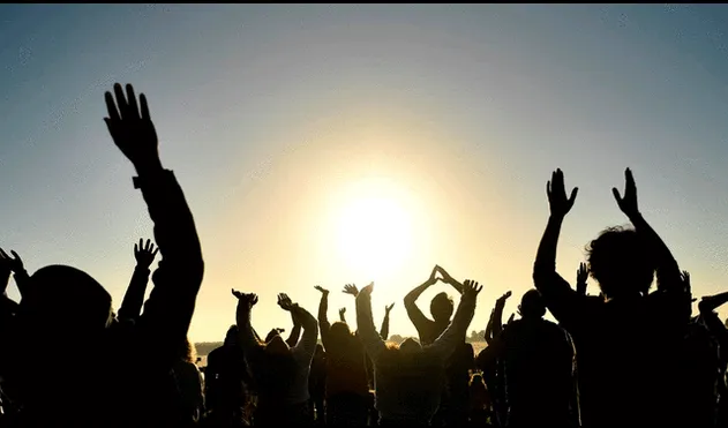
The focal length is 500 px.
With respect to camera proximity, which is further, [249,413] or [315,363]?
[315,363]

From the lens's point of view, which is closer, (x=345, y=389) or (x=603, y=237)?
(x=603, y=237)

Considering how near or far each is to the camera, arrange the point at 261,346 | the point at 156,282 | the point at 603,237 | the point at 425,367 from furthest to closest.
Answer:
the point at 261,346 > the point at 425,367 > the point at 603,237 > the point at 156,282

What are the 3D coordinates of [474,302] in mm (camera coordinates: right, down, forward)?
(1259, 1010, 5691)

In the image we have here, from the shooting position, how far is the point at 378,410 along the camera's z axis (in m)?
5.45

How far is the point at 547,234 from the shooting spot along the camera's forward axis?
326 centimetres

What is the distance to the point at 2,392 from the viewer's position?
260cm

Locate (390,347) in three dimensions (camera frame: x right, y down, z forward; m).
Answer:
(0.28, 1.43, 5.37)

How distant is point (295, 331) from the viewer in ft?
26.8

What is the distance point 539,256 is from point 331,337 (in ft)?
13.8

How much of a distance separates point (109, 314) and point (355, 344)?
4.68m

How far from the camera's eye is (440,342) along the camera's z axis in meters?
5.38

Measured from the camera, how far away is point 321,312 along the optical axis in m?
8.09

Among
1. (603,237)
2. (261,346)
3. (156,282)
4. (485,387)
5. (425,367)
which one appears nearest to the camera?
(156,282)

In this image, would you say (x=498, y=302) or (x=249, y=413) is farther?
(x=498, y=302)

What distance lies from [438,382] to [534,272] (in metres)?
2.61

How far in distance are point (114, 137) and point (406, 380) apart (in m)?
3.88

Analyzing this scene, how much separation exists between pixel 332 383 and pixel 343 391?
190 mm

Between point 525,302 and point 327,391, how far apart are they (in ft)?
9.36

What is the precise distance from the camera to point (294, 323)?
25.3 feet

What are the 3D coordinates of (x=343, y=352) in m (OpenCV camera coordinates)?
(-0.27, 1.83, 6.61)

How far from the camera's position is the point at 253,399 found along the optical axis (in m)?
6.96

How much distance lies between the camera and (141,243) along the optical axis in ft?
21.0
